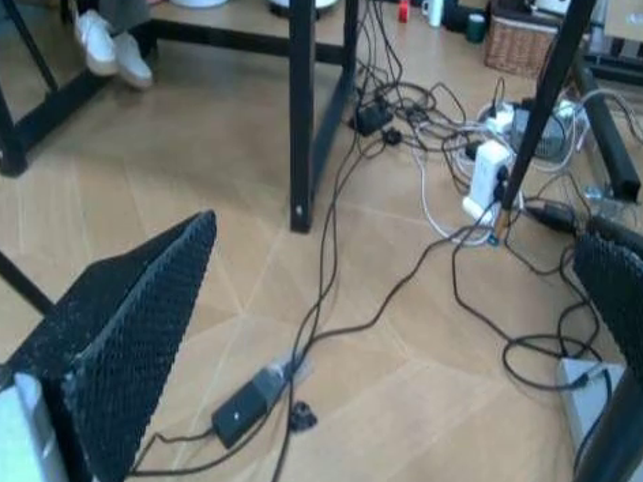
Question: please estimate depth for pixel x=566, y=312
Answer in a sentence.
Answer: The depth is 3.4 ft.

Question: Find the distance between pixel x=157, y=79 and the camera. Answer in a sentence.
Answer: It's roughly 6.0 ft from the lens.

Question: Say how far pixel x=406, y=75 is from pixel x=311, y=298. Tell me briefly.
Answer: ~3.8 ft

Question: quick check: pixel x=55, y=6 or pixel x=311, y=298 closer to cam? Answer in a sentence.
Answer: Pixel x=311, y=298 is closer.

Question: Could you check if pixel x=462, y=56 is closer to the camera than 10 ft? Reply YES or NO.
Answer: YES

